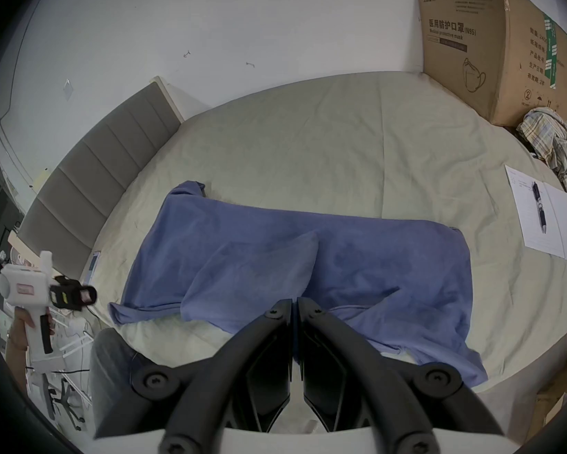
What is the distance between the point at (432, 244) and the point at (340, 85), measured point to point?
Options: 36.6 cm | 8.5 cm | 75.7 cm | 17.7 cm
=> 75.7 cm
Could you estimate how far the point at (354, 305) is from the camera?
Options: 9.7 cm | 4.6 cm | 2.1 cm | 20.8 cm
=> 20.8 cm
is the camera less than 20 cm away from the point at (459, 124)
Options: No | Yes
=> No
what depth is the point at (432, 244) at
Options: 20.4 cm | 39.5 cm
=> 20.4 cm
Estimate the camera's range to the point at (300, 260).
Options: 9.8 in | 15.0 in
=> 9.8 in
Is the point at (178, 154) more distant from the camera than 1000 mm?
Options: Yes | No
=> No
